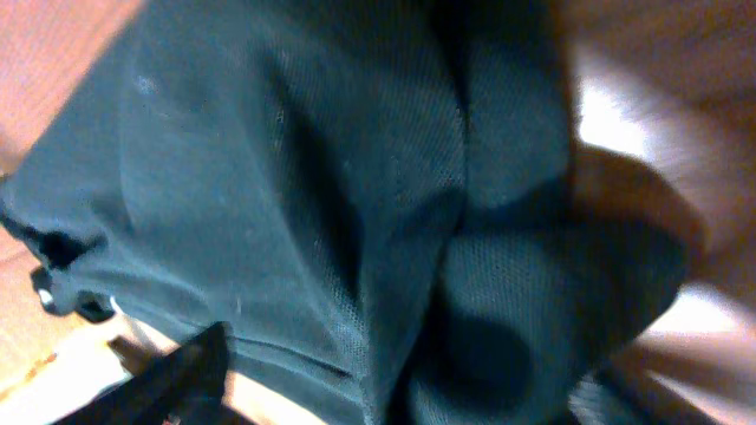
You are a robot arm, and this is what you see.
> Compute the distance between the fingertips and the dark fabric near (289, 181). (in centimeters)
4.7 centimetres
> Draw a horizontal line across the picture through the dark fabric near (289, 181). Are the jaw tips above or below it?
below
